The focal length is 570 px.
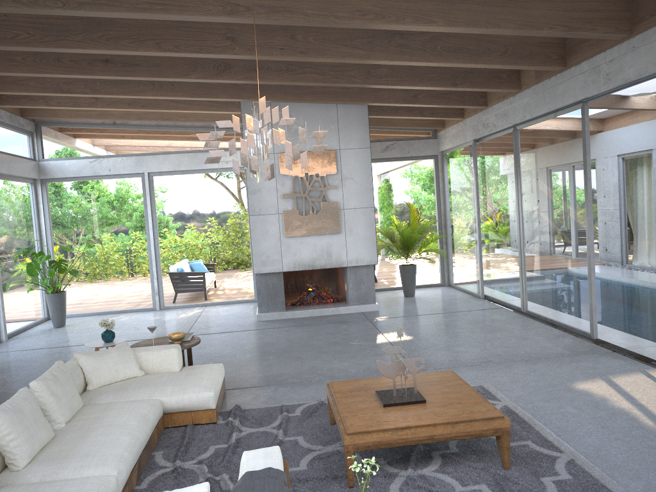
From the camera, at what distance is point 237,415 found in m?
4.86

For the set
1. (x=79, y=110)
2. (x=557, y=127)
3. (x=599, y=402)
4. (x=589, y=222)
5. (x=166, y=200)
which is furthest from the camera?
(x=166, y=200)

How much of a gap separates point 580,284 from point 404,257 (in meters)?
4.20

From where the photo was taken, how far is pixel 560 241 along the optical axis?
284 inches

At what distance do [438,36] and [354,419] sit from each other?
14.6ft

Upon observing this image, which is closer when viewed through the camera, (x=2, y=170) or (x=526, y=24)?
(x=526, y=24)

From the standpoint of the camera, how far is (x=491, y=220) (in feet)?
30.8

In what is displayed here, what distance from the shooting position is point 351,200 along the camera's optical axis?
9268 millimetres

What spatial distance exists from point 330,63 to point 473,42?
1.88 meters

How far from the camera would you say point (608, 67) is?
572 centimetres

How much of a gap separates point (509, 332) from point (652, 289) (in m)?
4.32

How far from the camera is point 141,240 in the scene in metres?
11.1

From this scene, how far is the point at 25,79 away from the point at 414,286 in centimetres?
713

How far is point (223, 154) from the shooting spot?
3618mm

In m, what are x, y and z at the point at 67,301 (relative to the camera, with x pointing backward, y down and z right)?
(-10.98, 1.07, -5.03)

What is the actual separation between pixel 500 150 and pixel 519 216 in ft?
3.94

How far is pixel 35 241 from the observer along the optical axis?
10642 mm

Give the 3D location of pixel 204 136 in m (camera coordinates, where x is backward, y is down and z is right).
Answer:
(-3.60, -0.70, -0.79)

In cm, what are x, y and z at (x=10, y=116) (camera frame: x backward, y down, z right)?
(-969, -220, -542)

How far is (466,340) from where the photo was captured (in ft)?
22.9

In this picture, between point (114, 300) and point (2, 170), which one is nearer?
point (2, 170)

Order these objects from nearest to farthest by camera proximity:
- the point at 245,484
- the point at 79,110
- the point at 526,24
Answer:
the point at 245,484 < the point at 526,24 < the point at 79,110

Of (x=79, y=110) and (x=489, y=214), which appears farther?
(x=79, y=110)
